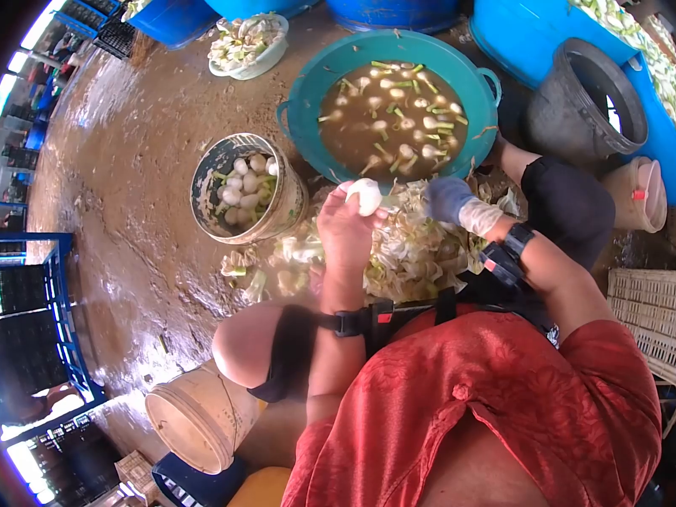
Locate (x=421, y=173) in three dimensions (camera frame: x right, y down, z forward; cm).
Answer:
(20.4, -19.8, 59.3)

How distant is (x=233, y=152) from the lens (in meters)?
0.59

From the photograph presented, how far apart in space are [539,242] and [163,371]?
130.9 cm

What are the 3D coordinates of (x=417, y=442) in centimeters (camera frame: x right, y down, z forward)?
(6.4, 15.8, 16.5)

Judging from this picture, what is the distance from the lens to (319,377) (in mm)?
330

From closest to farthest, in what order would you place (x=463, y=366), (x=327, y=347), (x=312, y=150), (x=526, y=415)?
(x=526, y=415) < (x=463, y=366) < (x=327, y=347) < (x=312, y=150)

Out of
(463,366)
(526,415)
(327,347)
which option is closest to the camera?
(526,415)

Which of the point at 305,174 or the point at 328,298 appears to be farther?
the point at 305,174

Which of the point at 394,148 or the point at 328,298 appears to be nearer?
the point at 328,298

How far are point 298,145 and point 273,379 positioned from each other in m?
0.50

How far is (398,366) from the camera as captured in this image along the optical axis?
25.7 centimetres

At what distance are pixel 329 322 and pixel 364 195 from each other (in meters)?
0.17

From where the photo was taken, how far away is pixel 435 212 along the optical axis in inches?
16.30

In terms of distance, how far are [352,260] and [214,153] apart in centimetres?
47.2

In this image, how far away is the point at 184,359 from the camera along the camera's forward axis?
0.82 metres

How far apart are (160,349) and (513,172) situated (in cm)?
134.2

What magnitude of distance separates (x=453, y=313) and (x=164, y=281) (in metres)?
0.98

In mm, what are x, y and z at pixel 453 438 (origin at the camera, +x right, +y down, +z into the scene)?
(89, 147, 151)

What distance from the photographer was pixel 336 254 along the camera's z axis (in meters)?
0.33

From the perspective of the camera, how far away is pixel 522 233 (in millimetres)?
294

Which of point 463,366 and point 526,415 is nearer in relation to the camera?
point 526,415

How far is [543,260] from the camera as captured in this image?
0.27m

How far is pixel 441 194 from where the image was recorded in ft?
1.29
